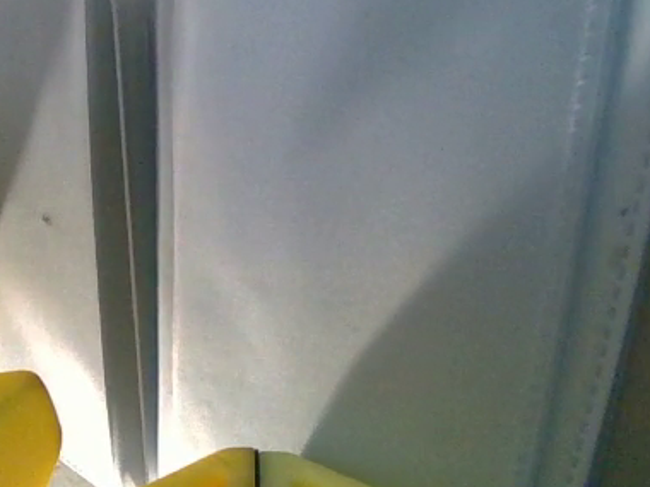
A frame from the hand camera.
The estimated distance from the surface at (392, 166) to the surface at (122, 253) is 2.2 inches.
Looking through the camera, the surface at (476, 216) is about 2.8 inches away.
Along the camera's viewing axis, the surface at (505, 258) is 2.8 inches out.
The estimated distance from the surface at (505, 258) to the surface at (577, 190) is 0.4 inches.
Out of the surface at (575, 436) and the surface at (122, 253), the one further from the camera is the surface at (122, 253).
In camera coordinates, the surface at (254, 282) has a depth of 3.6 inches.
